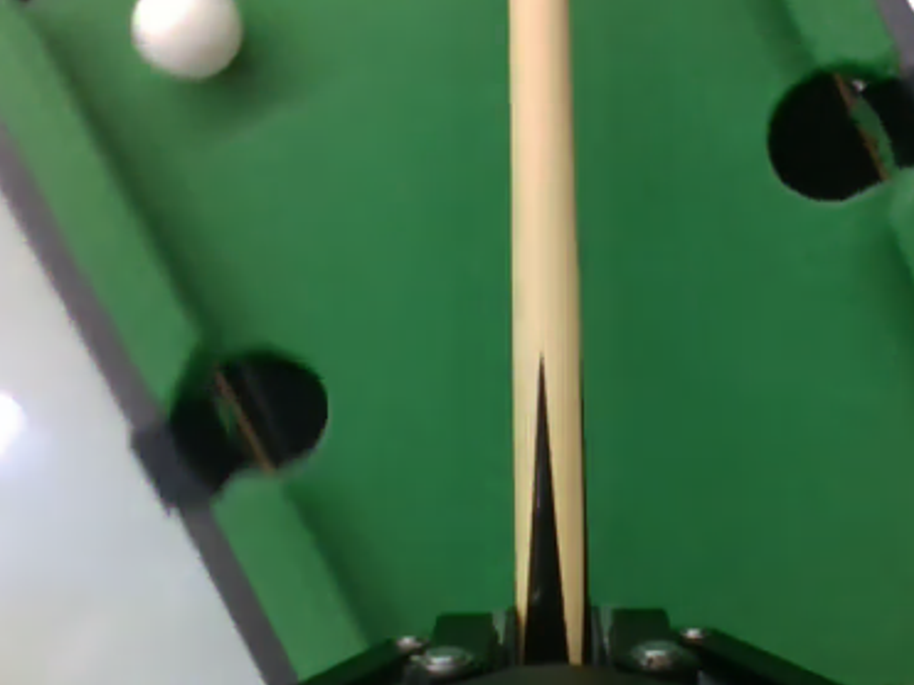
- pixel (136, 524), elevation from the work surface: 0 centimetres
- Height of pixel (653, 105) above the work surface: 5 centimetres
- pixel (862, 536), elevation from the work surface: 6 centimetres
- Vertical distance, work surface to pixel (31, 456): 0 centimetres
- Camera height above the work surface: 36 centimetres
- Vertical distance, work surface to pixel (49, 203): 7 centimetres
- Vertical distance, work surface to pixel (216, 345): 6 centimetres
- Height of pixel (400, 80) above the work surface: 5 centimetres
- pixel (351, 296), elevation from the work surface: 5 centimetres
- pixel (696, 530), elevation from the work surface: 5 centimetres
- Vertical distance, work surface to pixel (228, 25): 7 centimetres
